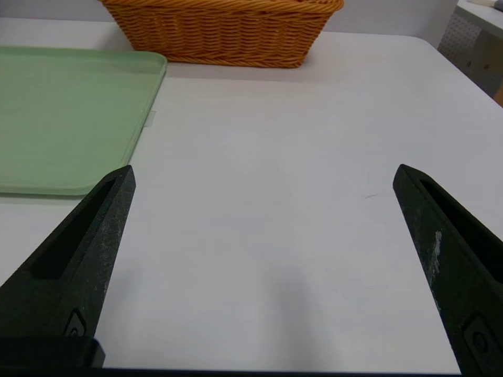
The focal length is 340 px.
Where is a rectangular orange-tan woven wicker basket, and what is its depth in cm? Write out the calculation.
Pixel: (255, 33)
Endpoints: (124, 33), (318, 33)
Size in pixels = 318 - 124 = 194 px
Real size: about 23.7 cm
Depth = focal length * real size / size in pixels = 340 * 23.7 / 194 = 41.5 cm
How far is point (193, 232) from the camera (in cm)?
23.9
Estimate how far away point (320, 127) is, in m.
0.347
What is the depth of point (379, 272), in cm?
22.0
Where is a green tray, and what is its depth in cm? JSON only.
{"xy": [20, 117], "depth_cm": 33.6}
